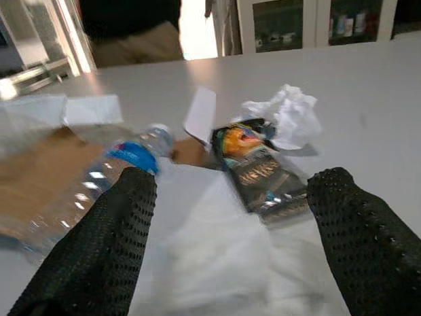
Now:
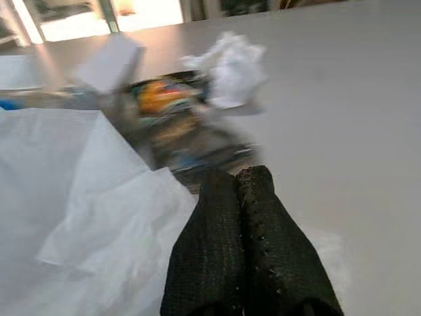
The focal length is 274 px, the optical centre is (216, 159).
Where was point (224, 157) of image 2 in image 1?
[300, 196]
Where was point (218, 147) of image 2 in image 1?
[296, 188]
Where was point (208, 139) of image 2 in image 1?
[287, 181]
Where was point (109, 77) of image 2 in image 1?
[204, 127]
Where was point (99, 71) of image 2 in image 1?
[197, 123]
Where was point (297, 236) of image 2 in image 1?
on the gripper
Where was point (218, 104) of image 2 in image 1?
[280, 146]
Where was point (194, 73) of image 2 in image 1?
[263, 121]
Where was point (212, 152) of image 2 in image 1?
[292, 192]
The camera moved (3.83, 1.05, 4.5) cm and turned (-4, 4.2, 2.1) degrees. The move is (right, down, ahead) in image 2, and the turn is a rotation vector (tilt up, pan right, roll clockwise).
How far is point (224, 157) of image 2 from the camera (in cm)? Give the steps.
Same point in image 1: (300, 196)
Lens distortion: small
Corrected for the turn = (300, 196) rotated by (4, -4.2, -2.1) degrees = (279, 173)
Disparity in x = 279 − 224 = 55 px
Pixels from centre = 279 − 216 = 63 px
Depth = (focal length × move right − pixels from centre × move ahead) ÷ disparity = (274 × 3.83 − 63 × 4.5) ÷ 55 = (1049.42 − 283.5) ÷ 55 = 765.92 ÷ 55 = 13.9 cm
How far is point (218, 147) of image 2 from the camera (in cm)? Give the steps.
Same point in image 1: (296, 188)
Lens distortion: small
Corrected for the turn = (296, 188) rotated by (4, -4.2, -2.1) degrees = (275, 166)
Disparity in x = 275 − 218 = 57 px
Pixels from centre = 275 − 216 = 59 px
Depth = (focal length × move right − pixels from centre × move ahead) ÷ disparity = (274 × 3.83 − 59 × 4.5) ÷ 57 = (1049.42 − 265.5) ÷ 57 = 783.92 ÷ 57 = 13.8 cm
